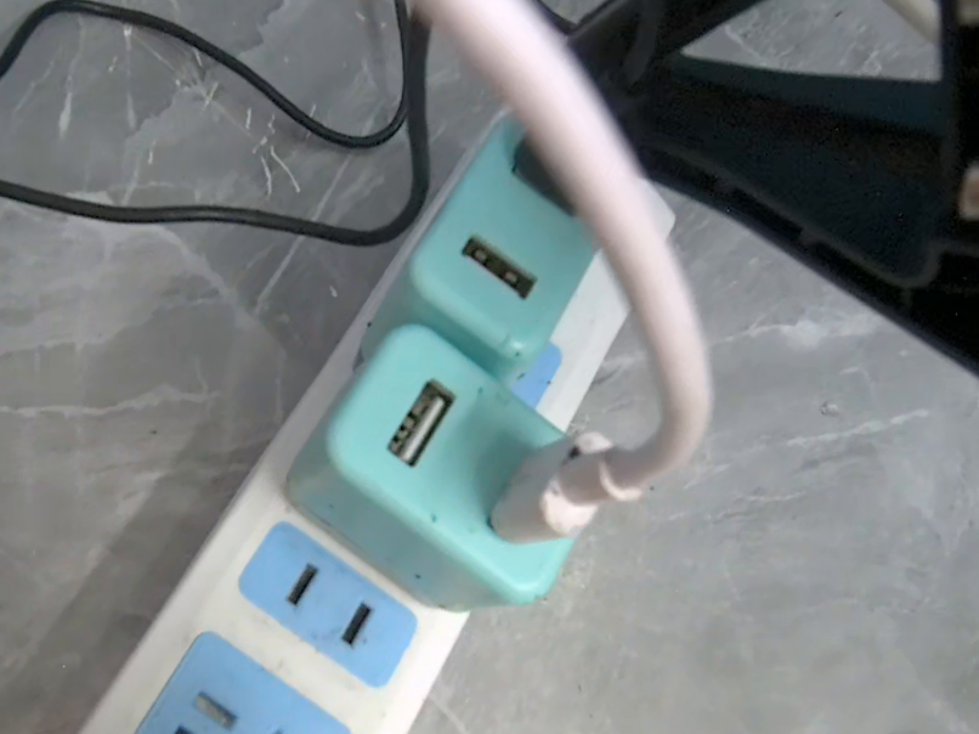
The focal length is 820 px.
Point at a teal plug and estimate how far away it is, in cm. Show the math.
Position in the image: (487, 283)
Endpoints: (427, 230), (564, 308)
Apparent size = √((564 - 427)² + (308 - 230)²) = 158 px
True size ≈ 2.5 cm
Distance = focal length × true size / apparent size = 820 × 2.5 / 158 = 13.0 cm
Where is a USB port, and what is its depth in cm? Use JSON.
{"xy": [422, 421], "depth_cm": 12.3}
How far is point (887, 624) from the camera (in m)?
0.222
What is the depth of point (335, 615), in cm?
15.6
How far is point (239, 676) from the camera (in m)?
0.150
